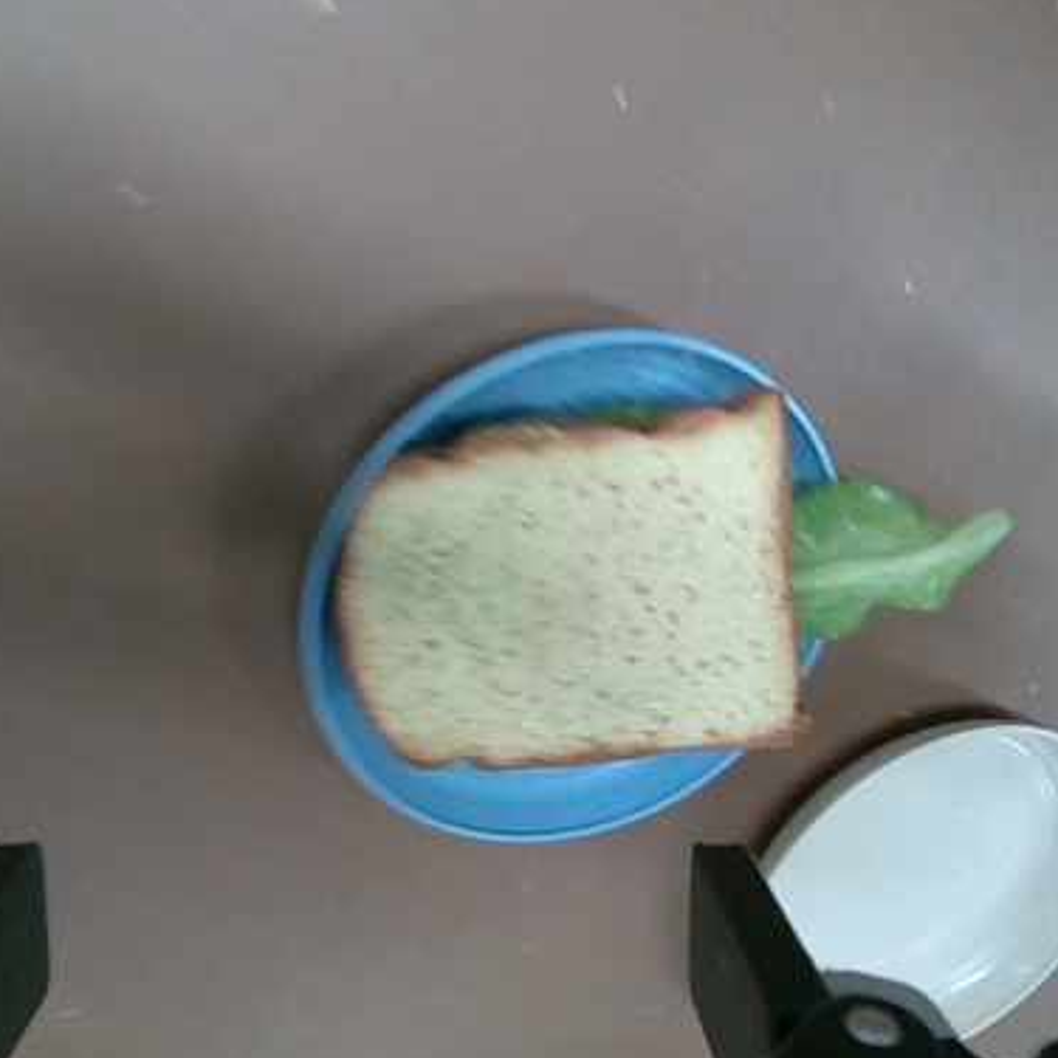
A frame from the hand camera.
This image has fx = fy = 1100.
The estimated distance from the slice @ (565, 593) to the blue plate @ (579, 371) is 8 cm.
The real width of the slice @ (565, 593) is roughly 15 cm.
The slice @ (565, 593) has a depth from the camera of 37 cm.
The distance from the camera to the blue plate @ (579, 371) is 36 cm.
